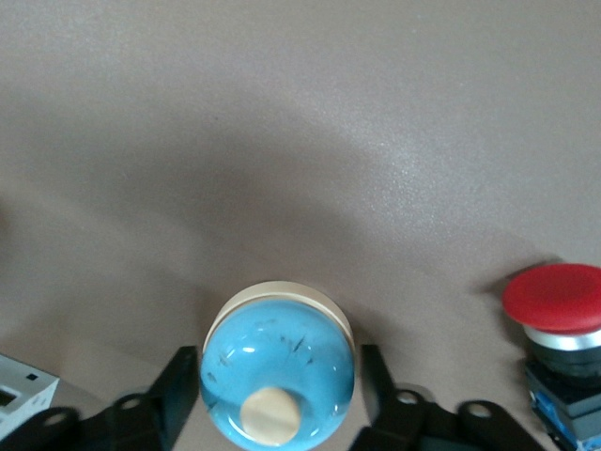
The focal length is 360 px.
Prompt: If the gripper were to line up with the white circuit breaker, would it shift left or right?
Response: left

Prompt: What's the range from the camera to the white circuit breaker?
Response: 0.149m

Prompt: What is the vertical displacement of the white circuit breaker from the gripper axis in the gripper frame?
Response: down: 0.006m

